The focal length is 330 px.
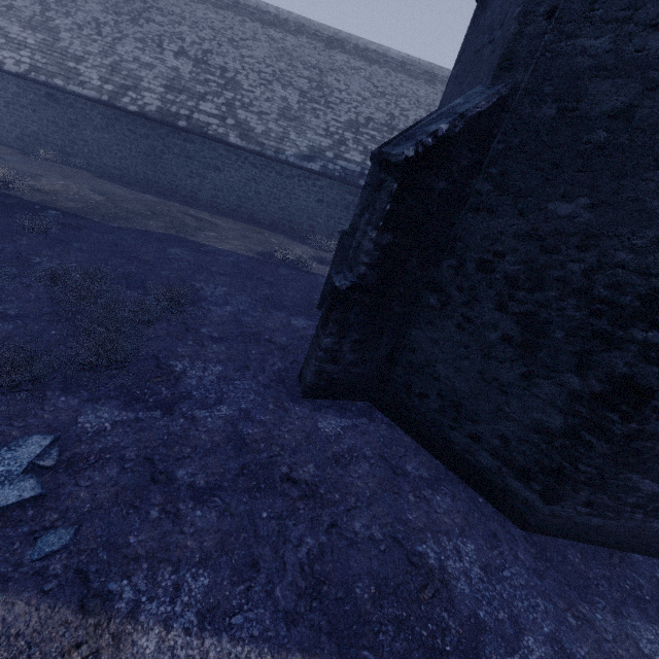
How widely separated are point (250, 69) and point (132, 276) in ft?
43.6

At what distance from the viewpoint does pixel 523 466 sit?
4641mm

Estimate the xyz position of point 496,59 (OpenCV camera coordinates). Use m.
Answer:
(2.08, -3.36, 4.10)

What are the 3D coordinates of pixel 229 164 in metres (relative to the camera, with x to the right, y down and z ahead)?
(-4.40, -7.25, 14.45)

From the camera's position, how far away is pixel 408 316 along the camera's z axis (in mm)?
5441

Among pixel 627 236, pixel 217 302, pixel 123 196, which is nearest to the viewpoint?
pixel 627 236

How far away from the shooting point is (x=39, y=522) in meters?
3.27

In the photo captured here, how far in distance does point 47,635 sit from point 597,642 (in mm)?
5597

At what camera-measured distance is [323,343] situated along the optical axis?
537 cm

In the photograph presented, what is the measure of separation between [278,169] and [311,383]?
469 inches

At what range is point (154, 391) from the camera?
5078mm

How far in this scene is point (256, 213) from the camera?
15.4 meters

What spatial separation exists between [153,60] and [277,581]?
64.0 ft

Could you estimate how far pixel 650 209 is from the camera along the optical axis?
336cm

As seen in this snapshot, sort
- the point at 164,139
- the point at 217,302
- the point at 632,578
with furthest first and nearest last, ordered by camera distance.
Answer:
the point at 164,139, the point at 217,302, the point at 632,578

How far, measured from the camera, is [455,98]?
18.1 feet

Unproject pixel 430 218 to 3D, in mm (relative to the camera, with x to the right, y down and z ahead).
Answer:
(1425, -1555, 4629)

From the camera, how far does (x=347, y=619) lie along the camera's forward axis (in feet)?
10.8

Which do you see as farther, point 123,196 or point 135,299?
point 123,196

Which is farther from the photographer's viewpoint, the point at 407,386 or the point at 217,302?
the point at 217,302

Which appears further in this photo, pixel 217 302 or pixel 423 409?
pixel 217 302

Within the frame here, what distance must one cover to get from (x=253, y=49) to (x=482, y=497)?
20.3 meters

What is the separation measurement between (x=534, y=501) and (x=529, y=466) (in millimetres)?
515
